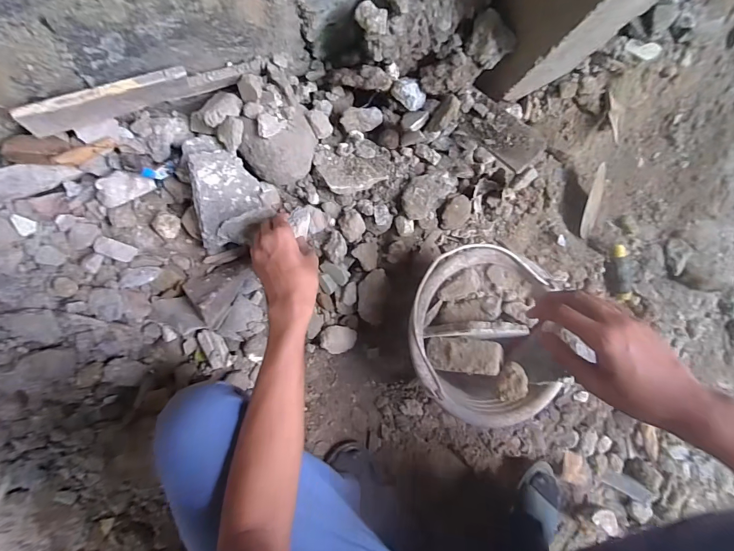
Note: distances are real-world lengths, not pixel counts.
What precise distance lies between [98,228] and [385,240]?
425 mm

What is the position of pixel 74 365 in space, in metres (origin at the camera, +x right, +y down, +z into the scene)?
(-0.401, 0.123, 0.503)

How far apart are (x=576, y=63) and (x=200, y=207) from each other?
59.9 centimetres

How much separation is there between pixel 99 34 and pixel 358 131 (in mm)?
330

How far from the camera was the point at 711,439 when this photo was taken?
283 millimetres

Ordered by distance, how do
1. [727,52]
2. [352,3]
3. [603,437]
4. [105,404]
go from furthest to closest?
1. [603,437]
2. [727,52]
3. [105,404]
4. [352,3]

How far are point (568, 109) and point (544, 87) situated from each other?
0.06 meters

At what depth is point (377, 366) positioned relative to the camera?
66.2 cm

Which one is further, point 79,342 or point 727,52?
point 727,52

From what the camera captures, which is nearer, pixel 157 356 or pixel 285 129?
pixel 285 129

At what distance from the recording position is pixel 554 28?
0.45 m

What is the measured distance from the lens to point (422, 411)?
675 mm

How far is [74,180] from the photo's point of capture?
19.72 inches

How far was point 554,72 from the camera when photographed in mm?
568

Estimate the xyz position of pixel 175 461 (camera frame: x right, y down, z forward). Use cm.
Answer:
(-19.7, 19.1, 37.8)

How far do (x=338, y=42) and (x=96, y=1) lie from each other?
0.30 metres

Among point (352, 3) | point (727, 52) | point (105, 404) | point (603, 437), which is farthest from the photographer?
point (603, 437)

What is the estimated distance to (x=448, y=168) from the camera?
1.969 feet

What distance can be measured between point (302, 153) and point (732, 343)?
0.96 meters

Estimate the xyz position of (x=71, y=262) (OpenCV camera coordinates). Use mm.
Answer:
(-405, -17, 504)

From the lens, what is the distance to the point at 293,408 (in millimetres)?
388

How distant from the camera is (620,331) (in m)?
0.32
